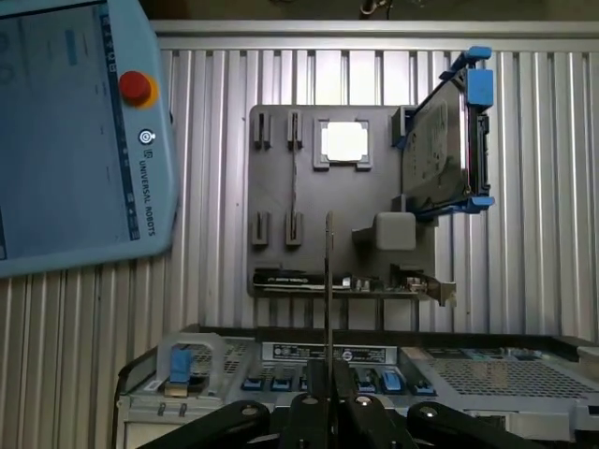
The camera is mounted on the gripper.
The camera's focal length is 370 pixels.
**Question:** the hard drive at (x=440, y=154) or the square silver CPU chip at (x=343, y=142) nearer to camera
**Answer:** hard drive

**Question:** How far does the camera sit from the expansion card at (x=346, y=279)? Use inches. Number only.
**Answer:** 13.3

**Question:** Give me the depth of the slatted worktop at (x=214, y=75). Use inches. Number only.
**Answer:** 16.9

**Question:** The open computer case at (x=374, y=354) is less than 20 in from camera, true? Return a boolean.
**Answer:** true

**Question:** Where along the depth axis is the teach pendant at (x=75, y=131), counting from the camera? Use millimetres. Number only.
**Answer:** 392

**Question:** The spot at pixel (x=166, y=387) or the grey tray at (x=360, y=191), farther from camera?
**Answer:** grey tray at (x=360, y=191)

